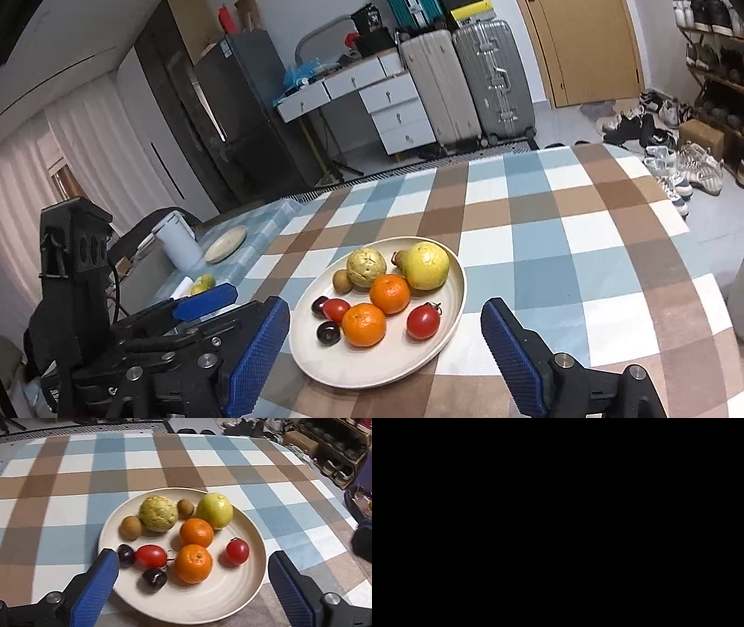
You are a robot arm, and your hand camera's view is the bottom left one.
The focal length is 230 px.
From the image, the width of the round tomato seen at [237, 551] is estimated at 1.5 inches.
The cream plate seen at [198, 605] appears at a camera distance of 10.9 inches.
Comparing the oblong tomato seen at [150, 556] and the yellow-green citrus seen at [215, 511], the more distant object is the yellow-green citrus.
